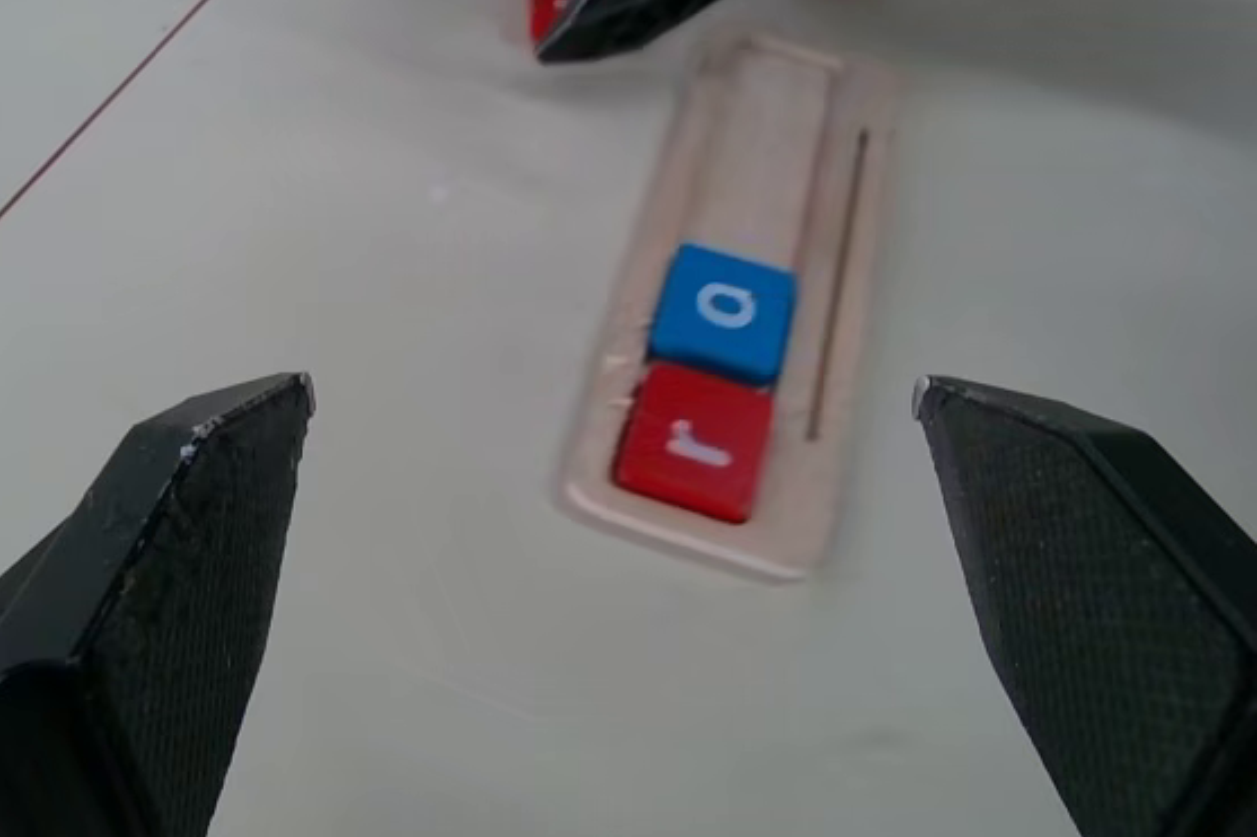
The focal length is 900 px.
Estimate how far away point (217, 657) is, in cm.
7.5
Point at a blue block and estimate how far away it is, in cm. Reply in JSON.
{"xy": [727, 305], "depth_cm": 20.9}
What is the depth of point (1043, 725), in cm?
7.7
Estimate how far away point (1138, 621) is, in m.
0.07
